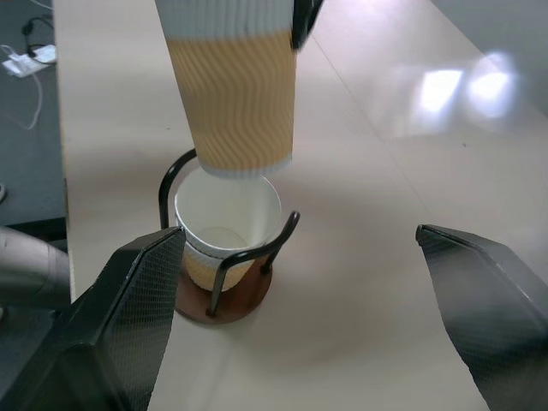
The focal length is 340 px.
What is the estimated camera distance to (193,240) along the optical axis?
22.0cm

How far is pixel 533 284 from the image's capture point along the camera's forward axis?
66 millimetres

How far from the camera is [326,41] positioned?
1.896 ft

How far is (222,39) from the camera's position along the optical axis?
141 mm

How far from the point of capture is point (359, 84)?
0.531m

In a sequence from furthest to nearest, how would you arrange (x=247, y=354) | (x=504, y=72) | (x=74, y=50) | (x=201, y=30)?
(x=504, y=72) → (x=74, y=50) → (x=247, y=354) → (x=201, y=30)

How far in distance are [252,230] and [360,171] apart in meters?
0.210

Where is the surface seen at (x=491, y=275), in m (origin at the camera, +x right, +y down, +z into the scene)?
(0.046, 0.014, 0.071)

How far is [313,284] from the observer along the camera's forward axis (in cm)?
33.5

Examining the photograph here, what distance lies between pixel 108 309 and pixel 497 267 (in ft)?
0.255

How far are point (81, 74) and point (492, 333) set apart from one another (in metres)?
0.486

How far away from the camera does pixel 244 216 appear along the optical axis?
0.911ft

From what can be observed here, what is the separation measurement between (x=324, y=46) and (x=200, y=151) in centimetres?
46.6

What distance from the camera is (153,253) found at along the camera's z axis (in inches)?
3.14

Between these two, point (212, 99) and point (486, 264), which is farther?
point (212, 99)

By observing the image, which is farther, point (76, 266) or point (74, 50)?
point (74, 50)

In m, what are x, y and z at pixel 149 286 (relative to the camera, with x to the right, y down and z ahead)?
(-0.027, 0.018, 0.076)

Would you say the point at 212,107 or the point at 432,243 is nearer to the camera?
the point at 432,243

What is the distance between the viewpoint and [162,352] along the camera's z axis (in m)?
0.082

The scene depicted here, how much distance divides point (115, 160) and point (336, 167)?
0.256m

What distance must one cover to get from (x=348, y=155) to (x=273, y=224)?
0.753ft

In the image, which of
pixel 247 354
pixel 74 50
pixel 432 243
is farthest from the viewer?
pixel 74 50

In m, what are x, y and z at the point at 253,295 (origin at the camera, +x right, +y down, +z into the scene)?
(-0.016, 0.081, 0.309)
